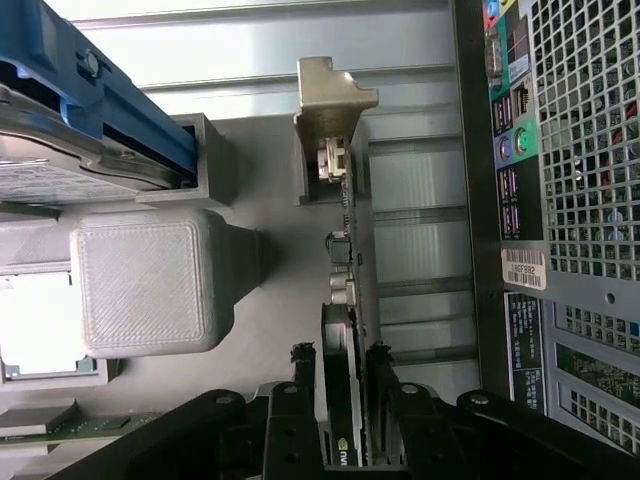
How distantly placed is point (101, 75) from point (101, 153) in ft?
0.086

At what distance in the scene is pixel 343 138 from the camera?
132mm

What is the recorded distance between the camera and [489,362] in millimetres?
207

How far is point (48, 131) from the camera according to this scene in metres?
0.089

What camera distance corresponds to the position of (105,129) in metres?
0.104

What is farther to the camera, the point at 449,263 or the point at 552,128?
the point at 449,263

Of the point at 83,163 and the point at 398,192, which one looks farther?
the point at 398,192

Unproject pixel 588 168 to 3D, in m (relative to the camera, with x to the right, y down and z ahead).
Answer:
(0.096, -0.027, 0.139)

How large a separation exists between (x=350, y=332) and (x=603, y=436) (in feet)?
0.413

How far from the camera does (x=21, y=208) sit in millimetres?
186

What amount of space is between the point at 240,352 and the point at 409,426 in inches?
5.70

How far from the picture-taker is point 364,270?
0.217 metres

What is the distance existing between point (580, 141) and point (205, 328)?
0.143 m

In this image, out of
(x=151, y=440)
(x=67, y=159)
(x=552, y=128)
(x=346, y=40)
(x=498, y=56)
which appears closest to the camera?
(x=151, y=440)

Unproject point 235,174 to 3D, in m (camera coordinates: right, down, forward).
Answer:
(-0.045, -0.038, 0.214)

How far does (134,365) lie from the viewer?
214 millimetres

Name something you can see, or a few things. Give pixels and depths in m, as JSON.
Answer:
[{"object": "grey bracket", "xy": [330, 110], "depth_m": 0.097}, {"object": "gpu", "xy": [347, 280], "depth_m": 0.141}]

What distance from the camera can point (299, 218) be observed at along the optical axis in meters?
0.215
